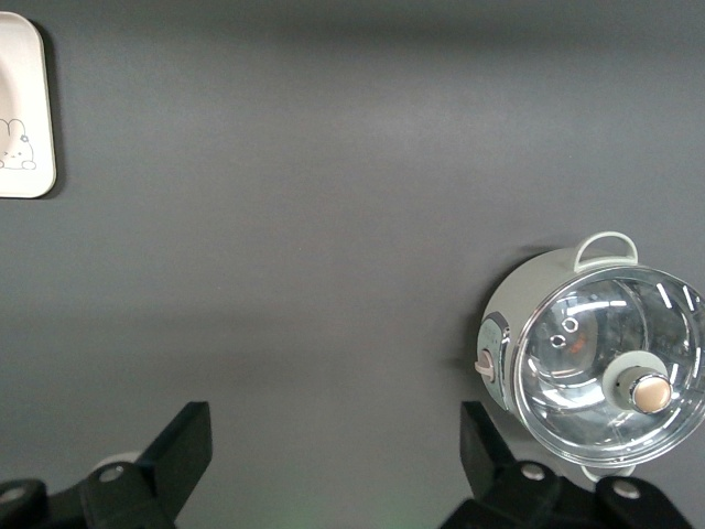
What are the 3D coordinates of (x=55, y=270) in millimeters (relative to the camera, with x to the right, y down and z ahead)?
(-407, 6, 573)

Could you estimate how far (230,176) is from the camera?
556mm

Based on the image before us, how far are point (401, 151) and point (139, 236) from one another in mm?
366

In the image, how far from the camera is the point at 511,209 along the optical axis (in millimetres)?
570

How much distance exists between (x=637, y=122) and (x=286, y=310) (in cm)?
52.7

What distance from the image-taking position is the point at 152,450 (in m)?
0.12

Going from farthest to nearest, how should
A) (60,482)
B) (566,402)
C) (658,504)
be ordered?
(60,482) > (566,402) > (658,504)

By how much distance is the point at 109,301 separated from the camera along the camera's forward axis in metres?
0.58

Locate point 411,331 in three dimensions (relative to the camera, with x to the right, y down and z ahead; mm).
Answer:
(78, 91, 597)

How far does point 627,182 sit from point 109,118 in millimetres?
684

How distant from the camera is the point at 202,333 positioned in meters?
0.59

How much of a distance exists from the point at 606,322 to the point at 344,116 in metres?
0.42

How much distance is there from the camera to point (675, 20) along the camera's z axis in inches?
20.97

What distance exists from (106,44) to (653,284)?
716 mm

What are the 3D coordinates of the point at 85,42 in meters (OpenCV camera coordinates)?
(-0.336, -0.279, 0.525)

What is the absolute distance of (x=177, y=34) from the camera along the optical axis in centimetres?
52.6

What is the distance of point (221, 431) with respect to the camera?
2.026 feet

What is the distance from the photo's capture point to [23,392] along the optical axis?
60.2 centimetres

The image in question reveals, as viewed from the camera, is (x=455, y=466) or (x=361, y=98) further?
(x=455, y=466)

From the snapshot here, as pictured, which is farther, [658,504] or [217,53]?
[217,53]

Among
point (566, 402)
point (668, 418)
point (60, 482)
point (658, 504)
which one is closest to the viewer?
point (658, 504)

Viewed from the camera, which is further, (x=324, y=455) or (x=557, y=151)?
(x=324, y=455)

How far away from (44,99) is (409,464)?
0.70 meters
